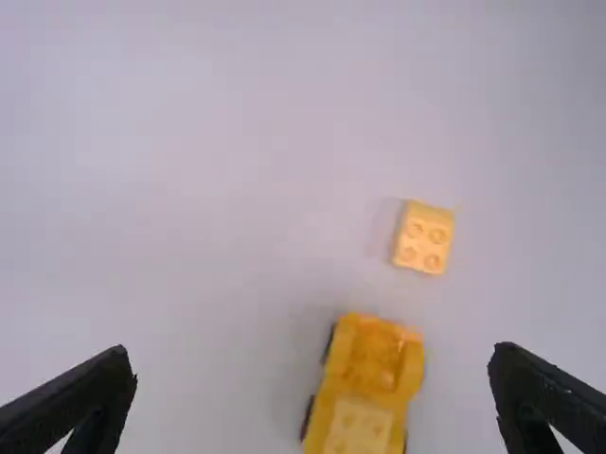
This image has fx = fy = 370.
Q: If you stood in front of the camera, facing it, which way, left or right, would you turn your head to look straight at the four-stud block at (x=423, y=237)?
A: Left.
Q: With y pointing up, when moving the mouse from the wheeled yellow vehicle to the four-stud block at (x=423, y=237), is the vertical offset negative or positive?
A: Positive.
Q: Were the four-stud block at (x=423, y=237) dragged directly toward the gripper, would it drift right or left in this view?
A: Left.
